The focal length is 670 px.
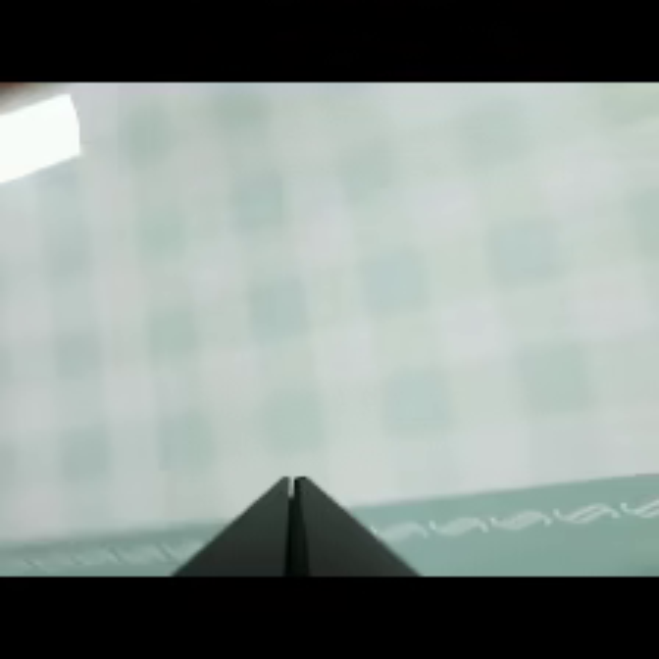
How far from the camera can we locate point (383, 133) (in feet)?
1.48

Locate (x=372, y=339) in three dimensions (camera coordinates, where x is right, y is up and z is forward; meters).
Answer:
(0.056, 0.017, 0.442)

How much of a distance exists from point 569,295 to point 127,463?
317 millimetres

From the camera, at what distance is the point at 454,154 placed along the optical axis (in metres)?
0.43

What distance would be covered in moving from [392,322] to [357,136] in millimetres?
130

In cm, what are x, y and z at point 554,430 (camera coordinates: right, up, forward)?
(16.0, -3.9, 40.3)

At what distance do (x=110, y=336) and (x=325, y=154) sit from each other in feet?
0.67

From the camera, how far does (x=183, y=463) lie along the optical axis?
1.549 ft

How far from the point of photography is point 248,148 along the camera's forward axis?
0.49 metres

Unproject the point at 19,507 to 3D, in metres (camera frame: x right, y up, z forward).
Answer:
(-0.198, -0.105, 0.500)

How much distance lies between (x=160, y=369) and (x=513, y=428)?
245 millimetres

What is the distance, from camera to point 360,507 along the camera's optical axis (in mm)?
433

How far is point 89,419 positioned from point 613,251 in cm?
37.0

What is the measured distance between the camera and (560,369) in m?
0.40

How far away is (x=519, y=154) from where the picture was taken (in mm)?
422

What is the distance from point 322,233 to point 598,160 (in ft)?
0.57

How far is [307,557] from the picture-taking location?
158mm

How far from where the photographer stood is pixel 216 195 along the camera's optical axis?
1.606ft
